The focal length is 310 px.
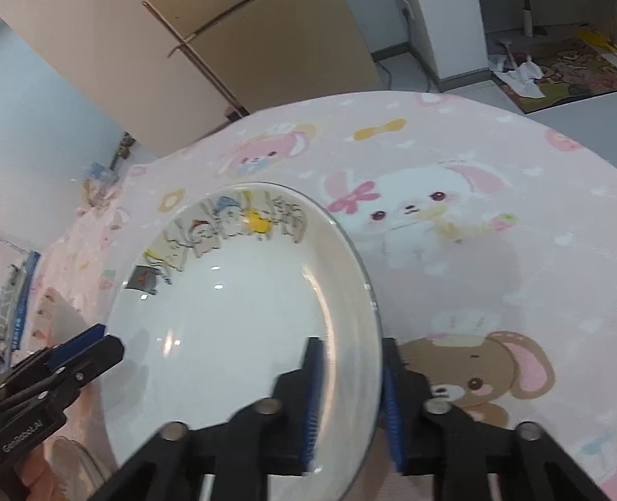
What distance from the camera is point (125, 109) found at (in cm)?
148.6

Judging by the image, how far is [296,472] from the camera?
0.061 meters

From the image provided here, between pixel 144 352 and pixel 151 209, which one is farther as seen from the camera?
pixel 151 209

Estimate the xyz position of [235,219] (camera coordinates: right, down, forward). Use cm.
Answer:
(-4.6, -2.0, 19.0)

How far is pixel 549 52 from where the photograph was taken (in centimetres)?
96.1

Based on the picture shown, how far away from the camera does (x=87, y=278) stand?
0.331 m

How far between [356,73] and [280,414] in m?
1.187

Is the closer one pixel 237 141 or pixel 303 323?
pixel 303 323

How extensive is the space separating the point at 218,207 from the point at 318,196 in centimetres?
6.4

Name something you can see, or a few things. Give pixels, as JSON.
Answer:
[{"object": "dish", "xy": [75, 466]}]

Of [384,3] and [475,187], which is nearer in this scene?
[475,187]

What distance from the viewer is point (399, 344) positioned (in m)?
0.130

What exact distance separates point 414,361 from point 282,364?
6.6 centimetres

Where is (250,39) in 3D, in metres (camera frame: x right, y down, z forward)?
(-0.217, -0.708, 0.867)

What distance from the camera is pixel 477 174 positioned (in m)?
0.146

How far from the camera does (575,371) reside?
8.5 centimetres

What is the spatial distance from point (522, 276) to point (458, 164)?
0.073 m

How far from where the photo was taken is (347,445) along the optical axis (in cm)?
9.5
